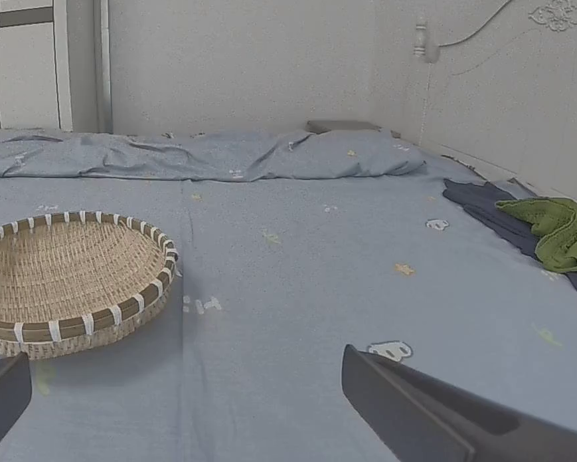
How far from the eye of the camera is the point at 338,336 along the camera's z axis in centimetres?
41.5

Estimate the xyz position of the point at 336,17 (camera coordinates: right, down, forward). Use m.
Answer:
(0.332, -1.196, 1.796)

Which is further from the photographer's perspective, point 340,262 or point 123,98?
point 123,98

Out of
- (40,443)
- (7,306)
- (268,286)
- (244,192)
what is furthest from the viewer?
(244,192)

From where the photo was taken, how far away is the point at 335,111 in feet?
6.641

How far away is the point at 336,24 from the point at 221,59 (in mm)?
706

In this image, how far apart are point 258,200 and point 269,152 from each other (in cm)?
25.6

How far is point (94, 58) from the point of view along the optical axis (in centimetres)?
144.9

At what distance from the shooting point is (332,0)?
174.8 centimetres

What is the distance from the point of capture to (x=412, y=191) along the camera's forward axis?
942 mm

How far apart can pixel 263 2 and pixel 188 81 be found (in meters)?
0.607

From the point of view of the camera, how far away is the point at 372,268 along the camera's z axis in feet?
1.861

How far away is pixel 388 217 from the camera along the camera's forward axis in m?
0.764

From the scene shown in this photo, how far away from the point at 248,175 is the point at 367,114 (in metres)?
1.480

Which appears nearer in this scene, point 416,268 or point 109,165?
point 416,268

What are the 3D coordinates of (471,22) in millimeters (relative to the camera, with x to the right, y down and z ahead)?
(747, -752, 1161)

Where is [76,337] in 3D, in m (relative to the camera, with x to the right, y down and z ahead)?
(-0.170, 0.094, 0.246)

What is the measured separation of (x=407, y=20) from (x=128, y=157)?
1512 mm

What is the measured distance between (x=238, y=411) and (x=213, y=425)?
2.7cm

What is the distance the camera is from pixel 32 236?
0.406m

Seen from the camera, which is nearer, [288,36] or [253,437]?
[253,437]

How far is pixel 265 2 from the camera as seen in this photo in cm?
164.1

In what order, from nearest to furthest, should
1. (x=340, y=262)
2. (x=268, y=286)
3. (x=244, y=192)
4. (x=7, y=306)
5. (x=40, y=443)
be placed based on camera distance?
(x=40, y=443)
(x=7, y=306)
(x=268, y=286)
(x=340, y=262)
(x=244, y=192)
